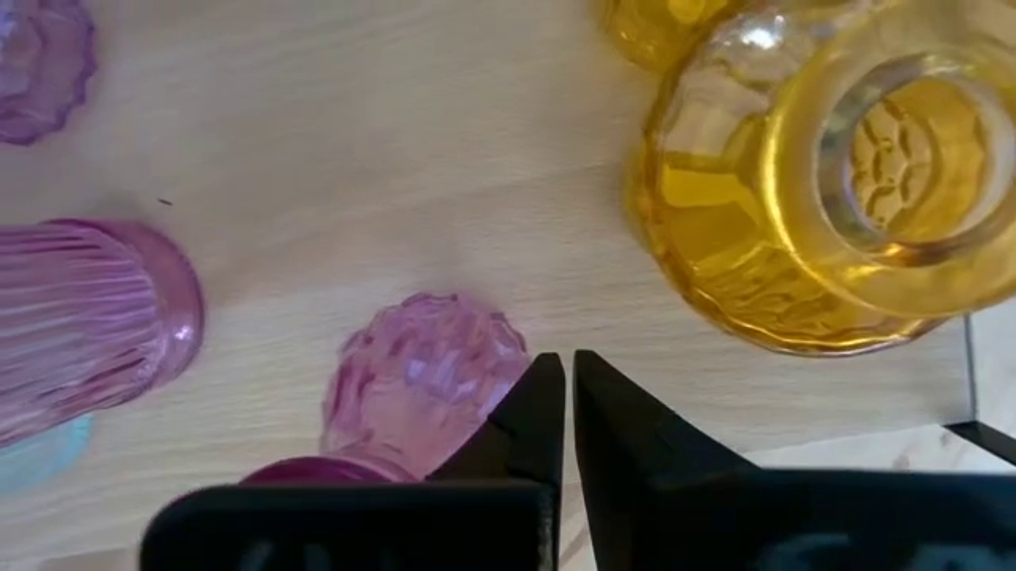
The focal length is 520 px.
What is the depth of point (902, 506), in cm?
3.4
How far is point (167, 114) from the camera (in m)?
0.177
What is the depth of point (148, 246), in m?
0.173
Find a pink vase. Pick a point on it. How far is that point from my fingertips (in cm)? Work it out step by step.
Where the fingertips would meet: pixel (568, 372), depth ~ 10.9 cm
Pink vase: pixel (100, 292), depth ~ 14.8 cm
Ahead = object depth - fingertip depth = 14.8 - 10.9 = 3.9 cm
Right of the fingertips ~ -13.1 cm
Down from the fingertips ~ -1.6 cm
Distance = sqrt(ahead**2 + right**2 + down**2) = sqrt(3.9**2 + (-13.1)**2 + (-1.6)**2) = 13.8 cm
